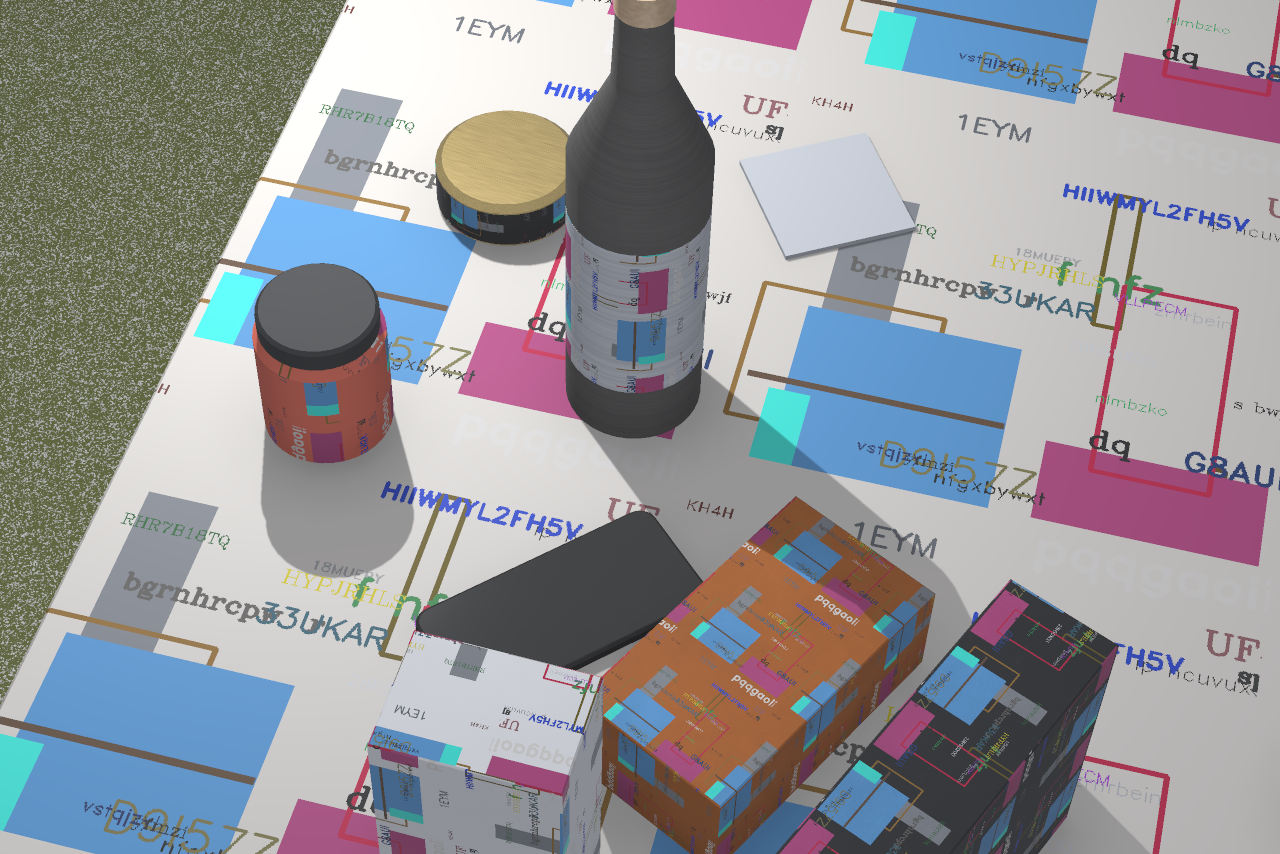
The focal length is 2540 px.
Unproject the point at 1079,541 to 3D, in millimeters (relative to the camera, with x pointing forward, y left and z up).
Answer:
(1369, -237, -62)

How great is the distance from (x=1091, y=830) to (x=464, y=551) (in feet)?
1.175

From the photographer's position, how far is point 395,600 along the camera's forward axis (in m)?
1.335

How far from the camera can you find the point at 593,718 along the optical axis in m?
1.117

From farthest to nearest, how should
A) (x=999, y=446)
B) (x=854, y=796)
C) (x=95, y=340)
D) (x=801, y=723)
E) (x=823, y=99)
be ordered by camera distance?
(x=95, y=340)
(x=823, y=99)
(x=999, y=446)
(x=801, y=723)
(x=854, y=796)

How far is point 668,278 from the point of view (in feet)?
4.289

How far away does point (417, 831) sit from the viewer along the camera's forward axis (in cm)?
114.1

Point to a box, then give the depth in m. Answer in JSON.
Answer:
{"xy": [758, 679], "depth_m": 1.234}

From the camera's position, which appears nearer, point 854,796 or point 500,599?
point 854,796

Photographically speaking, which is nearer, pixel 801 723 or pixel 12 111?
pixel 801 723

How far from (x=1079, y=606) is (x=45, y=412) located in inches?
51.72

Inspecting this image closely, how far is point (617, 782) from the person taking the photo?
4.113 ft

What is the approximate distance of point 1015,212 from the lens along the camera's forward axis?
152.0cm

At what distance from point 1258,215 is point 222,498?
2.092 ft

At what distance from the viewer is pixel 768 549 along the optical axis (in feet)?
4.209

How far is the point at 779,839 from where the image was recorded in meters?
1.252

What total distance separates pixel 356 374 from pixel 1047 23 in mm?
552

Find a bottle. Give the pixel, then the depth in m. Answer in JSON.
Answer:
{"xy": [637, 236], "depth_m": 1.278}

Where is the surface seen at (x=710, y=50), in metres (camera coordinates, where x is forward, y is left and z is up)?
(1.602, -0.045, 0.238)
